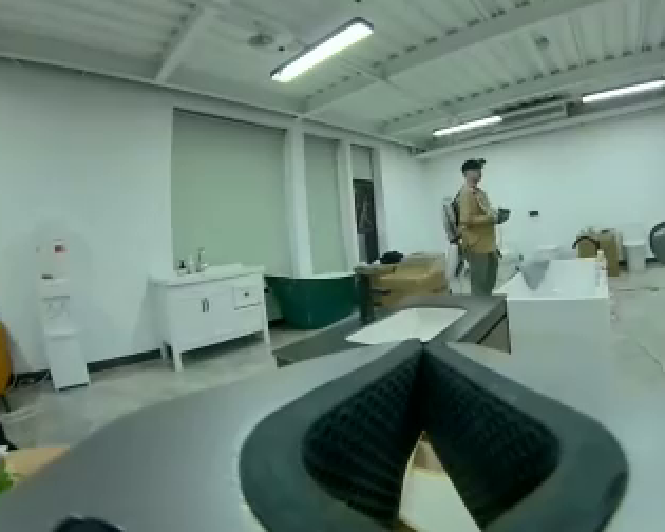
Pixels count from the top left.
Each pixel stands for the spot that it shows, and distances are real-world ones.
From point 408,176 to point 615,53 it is 3.58 meters.
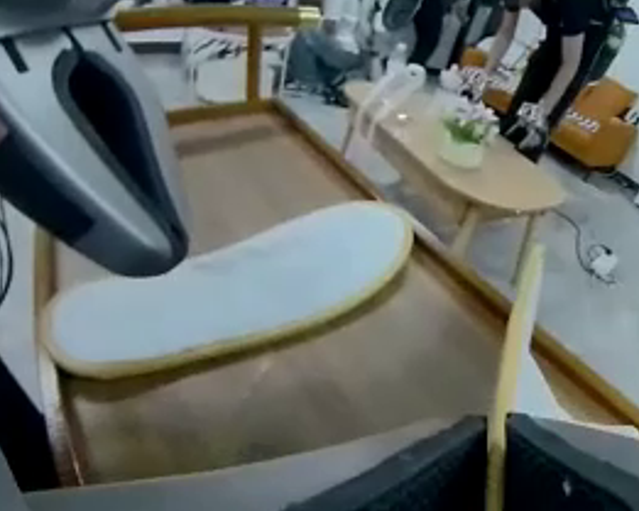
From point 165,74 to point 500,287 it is 2.62 meters.
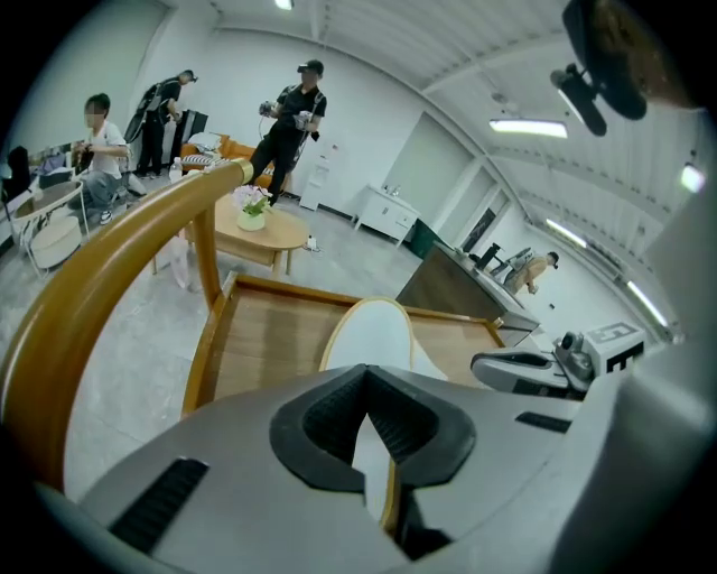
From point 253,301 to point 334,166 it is 3.05 meters.
